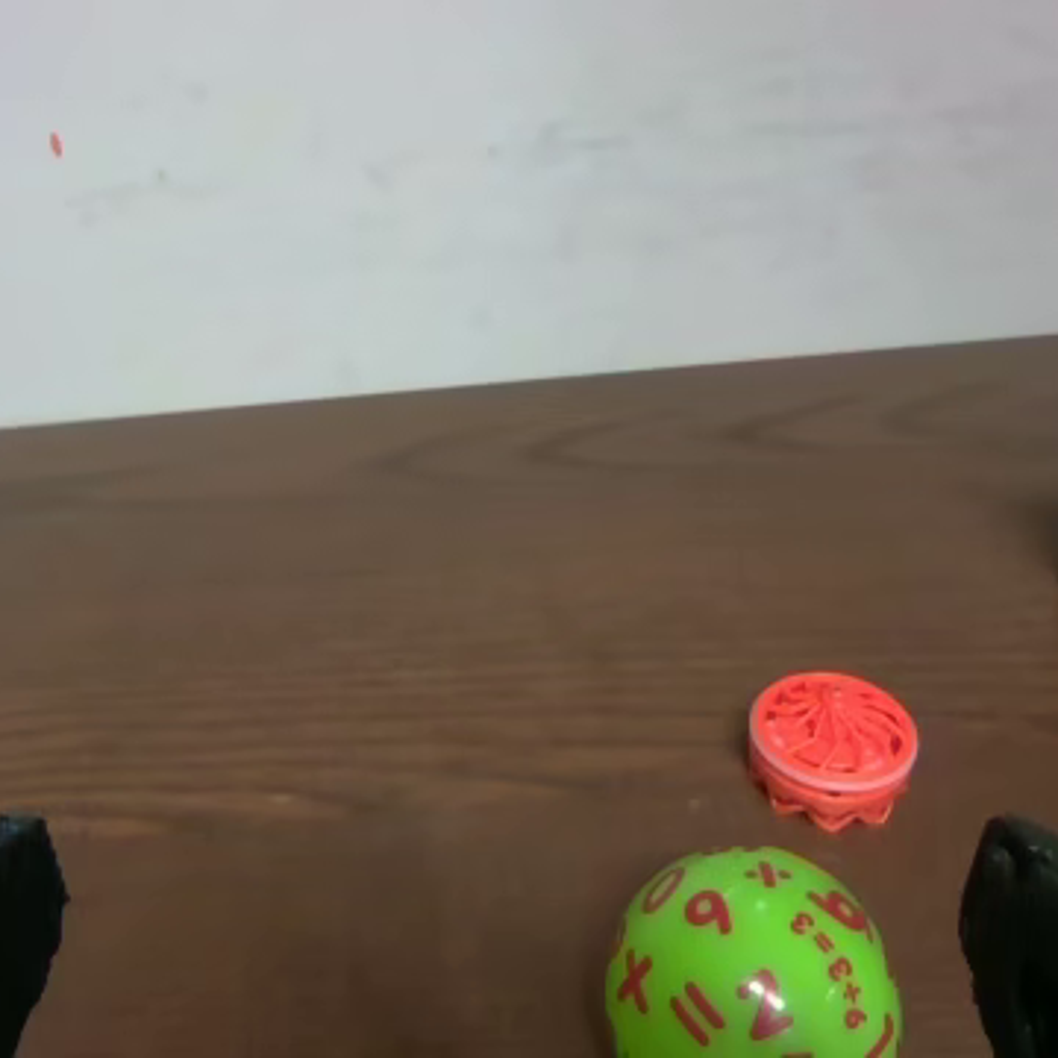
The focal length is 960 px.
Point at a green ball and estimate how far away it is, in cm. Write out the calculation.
Location: (753, 956)
Opposite edges: (615, 952), (883, 952)
Span in the image = 883 - 615 = 268 px
Real span ~ 5.8 cm
Distance = focal length * real span / span in the image = 960 * 5.8 / 268 = 20.8 cm
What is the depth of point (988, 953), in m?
0.10
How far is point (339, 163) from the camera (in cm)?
53.0
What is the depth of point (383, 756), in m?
0.34
